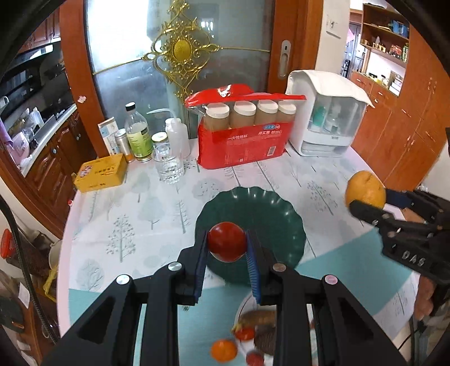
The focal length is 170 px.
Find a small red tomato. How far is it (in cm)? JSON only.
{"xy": [227, 240], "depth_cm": 10.9}
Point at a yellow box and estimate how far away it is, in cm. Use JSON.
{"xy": [105, 172], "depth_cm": 43.6}
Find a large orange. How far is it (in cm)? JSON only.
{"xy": [364, 187], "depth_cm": 13.7}
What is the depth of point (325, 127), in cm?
48.3
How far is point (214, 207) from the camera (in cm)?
40.0
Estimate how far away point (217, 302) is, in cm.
28.2
